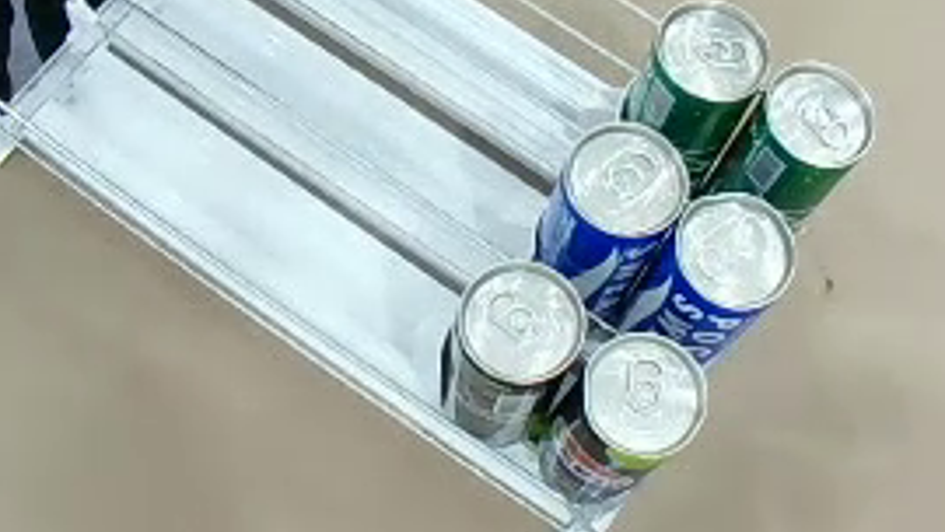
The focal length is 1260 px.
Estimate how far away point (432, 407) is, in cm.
60.2
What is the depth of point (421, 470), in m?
0.600
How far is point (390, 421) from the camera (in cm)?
60.6
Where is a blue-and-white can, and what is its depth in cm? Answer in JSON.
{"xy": [617, 197], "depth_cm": 50.8}
